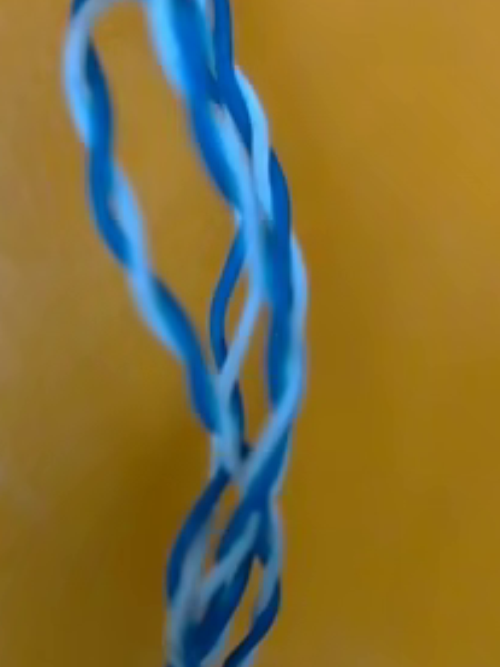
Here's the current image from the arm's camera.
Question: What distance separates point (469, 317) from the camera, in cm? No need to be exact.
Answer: 8 centimetres

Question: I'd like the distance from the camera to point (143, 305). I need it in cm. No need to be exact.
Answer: 8 centimetres

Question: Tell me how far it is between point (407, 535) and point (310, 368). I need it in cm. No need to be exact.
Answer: 2 centimetres

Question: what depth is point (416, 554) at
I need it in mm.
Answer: 84 millimetres

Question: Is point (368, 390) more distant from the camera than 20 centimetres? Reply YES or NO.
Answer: NO

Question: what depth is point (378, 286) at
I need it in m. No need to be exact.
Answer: 0.08 metres

